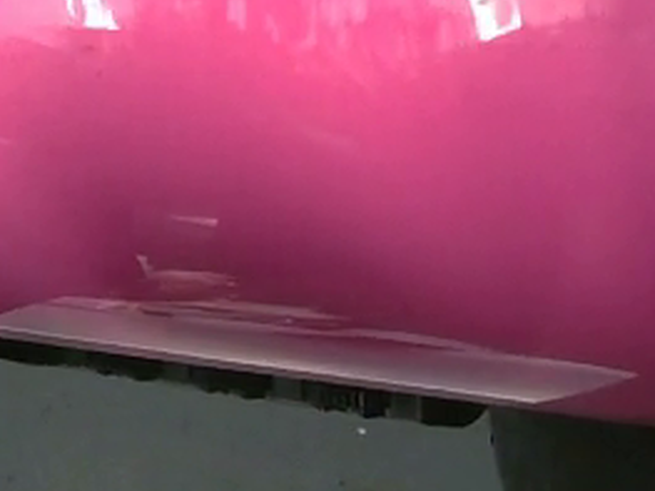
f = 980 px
**What's the camera's distance to the spot at (501, 302) in inches?**
3.1

**Estimate depth: the spot at (320, 93). Report lengths in inches.**
2.7

**What depth would a depth sensor at the camera report for the spot at (302, 113) in inches?**
2.7

